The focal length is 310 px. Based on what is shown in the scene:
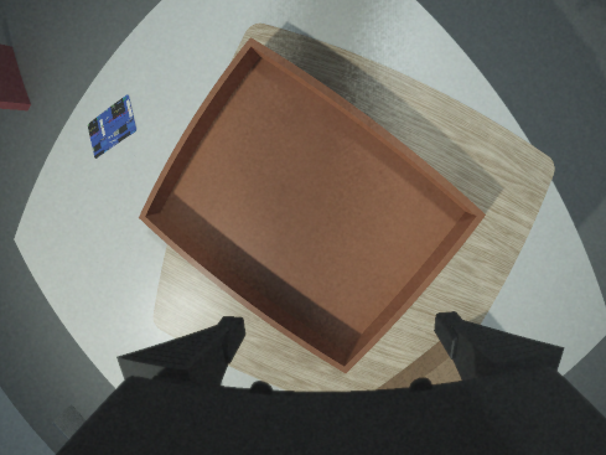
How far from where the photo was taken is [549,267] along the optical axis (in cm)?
29.1

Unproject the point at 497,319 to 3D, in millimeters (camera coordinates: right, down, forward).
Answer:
(235, 115, 314)

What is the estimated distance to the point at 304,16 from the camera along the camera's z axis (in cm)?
28.3

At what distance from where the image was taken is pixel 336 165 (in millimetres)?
306

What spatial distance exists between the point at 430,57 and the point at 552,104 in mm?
1121

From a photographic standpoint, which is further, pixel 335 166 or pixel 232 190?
pixel 232 190

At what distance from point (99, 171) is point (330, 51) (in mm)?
332

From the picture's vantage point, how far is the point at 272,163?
0.316 metres

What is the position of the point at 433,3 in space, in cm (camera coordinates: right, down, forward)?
(47.9, -88.0, 90.2)

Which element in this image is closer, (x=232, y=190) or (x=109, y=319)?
(x=232, y=190)

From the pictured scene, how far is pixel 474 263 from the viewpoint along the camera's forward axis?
0.305 meters

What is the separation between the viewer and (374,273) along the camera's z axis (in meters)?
0.322

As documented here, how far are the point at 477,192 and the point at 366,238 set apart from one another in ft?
0.432

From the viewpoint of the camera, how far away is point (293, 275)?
0.336m

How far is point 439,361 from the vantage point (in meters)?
0.299

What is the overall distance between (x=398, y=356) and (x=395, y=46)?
35.6 cm
